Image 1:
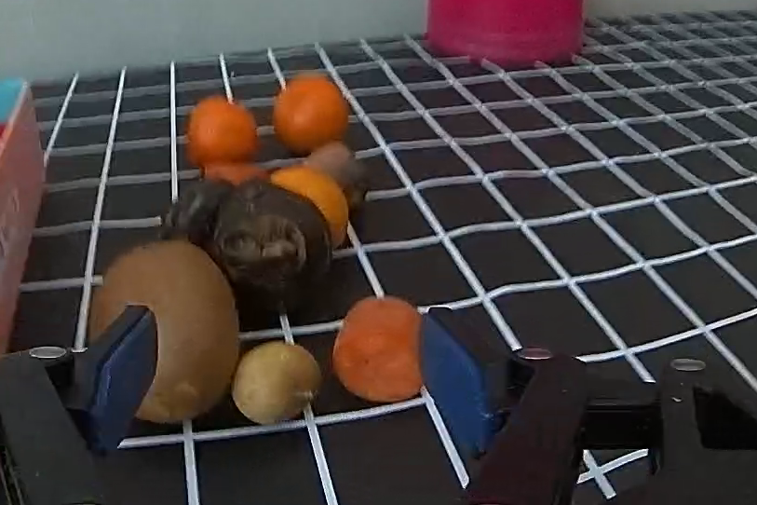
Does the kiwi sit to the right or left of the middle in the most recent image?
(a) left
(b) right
a

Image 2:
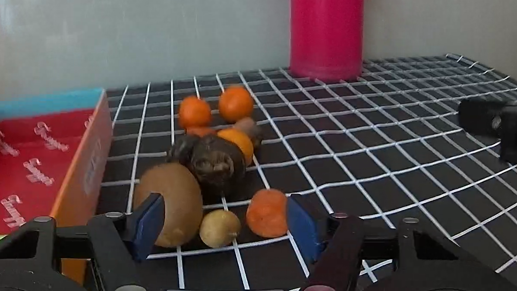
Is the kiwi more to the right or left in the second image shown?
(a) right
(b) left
b

